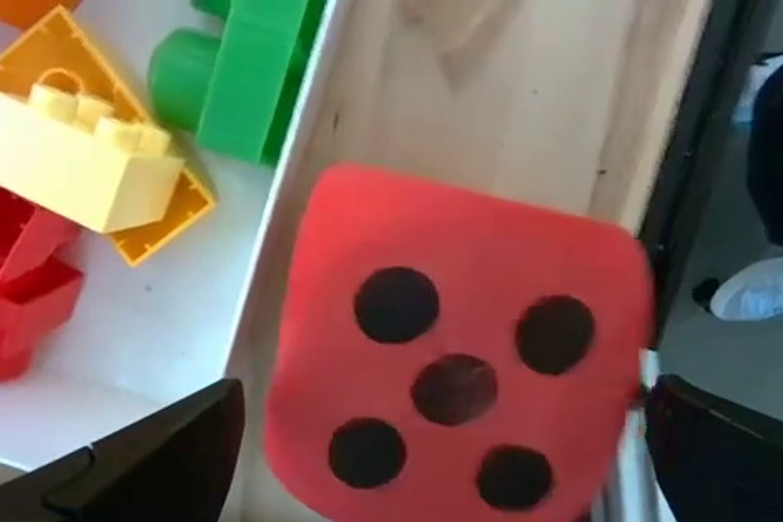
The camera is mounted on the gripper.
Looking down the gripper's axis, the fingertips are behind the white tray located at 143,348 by 7.0cm.
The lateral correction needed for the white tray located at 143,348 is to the left.
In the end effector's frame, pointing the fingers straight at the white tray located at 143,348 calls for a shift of 9.4cm left and 2.1cm down.
